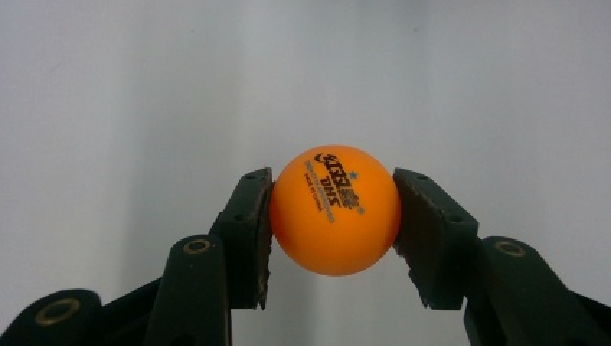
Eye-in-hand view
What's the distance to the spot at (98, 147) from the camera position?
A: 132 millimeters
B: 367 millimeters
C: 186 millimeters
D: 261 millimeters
C
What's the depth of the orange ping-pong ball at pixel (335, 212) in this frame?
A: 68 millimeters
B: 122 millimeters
A
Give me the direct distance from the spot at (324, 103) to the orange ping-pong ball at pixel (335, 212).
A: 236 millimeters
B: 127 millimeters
B
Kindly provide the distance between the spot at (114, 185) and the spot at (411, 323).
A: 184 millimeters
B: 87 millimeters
A
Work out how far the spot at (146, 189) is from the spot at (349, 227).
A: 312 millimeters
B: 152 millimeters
B
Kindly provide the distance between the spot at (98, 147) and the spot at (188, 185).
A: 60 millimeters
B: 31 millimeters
A
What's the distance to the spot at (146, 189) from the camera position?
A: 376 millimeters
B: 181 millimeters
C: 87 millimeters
B
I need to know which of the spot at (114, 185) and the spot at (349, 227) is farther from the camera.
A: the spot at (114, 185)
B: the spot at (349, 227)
A
